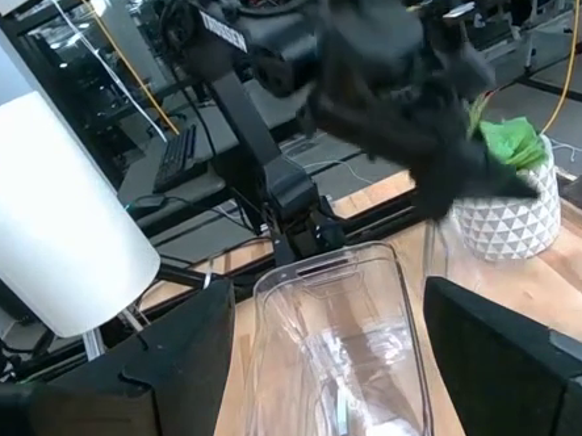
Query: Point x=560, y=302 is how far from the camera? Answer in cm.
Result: 48.2 centimeters
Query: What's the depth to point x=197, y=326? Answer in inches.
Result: 3.0 inches
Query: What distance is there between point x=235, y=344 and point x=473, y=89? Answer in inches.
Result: 19.2 inches
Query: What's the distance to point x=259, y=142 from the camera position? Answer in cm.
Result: 61.2 centimeters
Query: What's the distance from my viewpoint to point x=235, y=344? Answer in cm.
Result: 65.5 centimeters
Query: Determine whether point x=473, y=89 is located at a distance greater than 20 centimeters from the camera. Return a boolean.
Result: True
